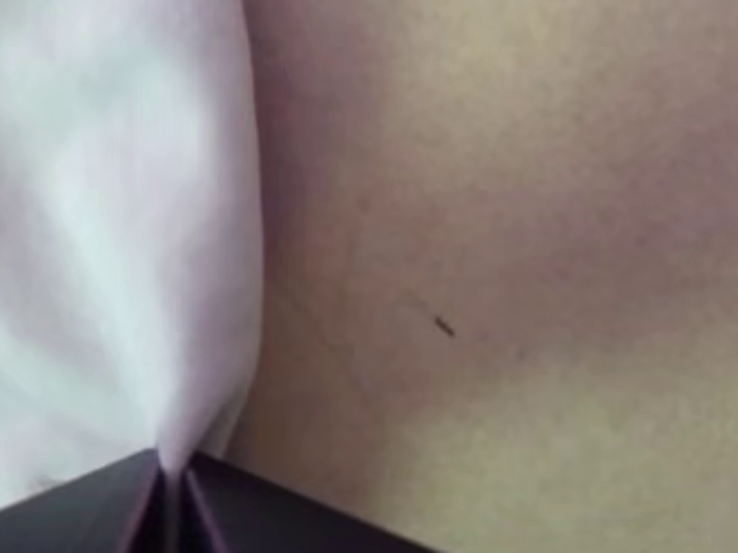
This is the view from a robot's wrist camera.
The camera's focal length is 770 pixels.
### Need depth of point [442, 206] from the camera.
107 millimetres

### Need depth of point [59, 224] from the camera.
108 millimetres

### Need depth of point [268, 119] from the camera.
105 millimetres

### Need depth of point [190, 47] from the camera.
96 millimetres

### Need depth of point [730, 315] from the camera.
104 millimetres

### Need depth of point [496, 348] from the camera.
112 millimetres

